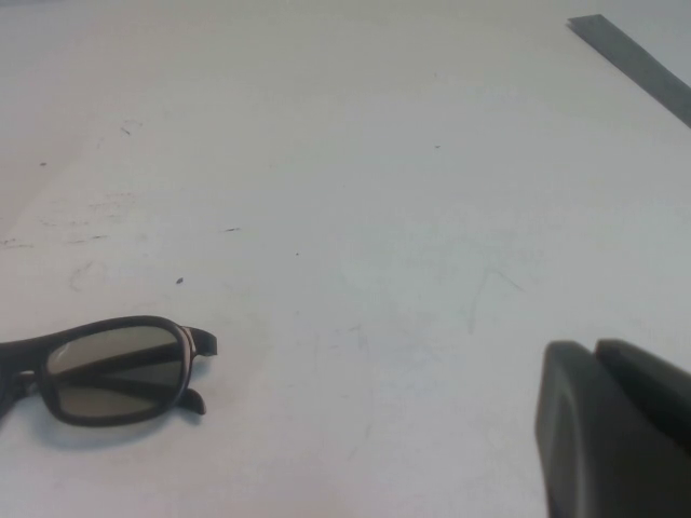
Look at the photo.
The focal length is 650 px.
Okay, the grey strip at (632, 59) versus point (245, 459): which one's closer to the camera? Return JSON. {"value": "point (245, 459)"}
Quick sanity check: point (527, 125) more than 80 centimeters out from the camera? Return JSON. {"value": false}
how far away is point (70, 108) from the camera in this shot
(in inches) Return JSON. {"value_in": 20}
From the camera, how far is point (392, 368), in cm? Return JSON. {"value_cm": 30}
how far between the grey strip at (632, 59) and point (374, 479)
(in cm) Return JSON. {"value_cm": 40}
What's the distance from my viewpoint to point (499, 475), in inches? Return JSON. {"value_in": 10}
